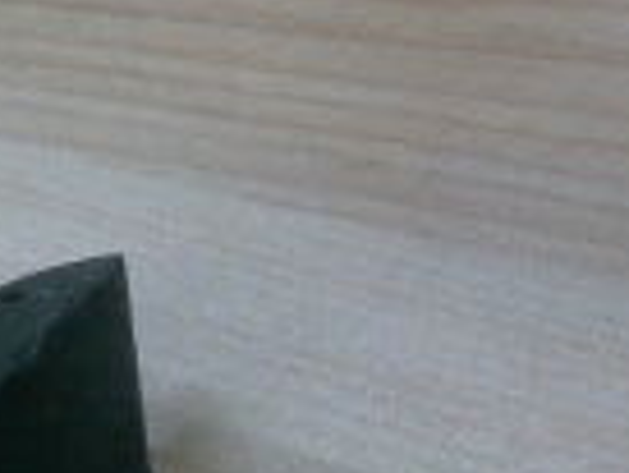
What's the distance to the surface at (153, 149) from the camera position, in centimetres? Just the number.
12.3

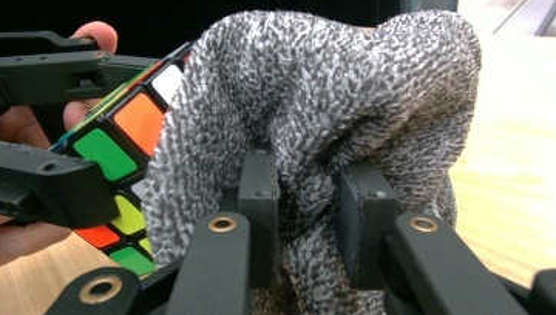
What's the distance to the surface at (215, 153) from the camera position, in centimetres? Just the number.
8.0

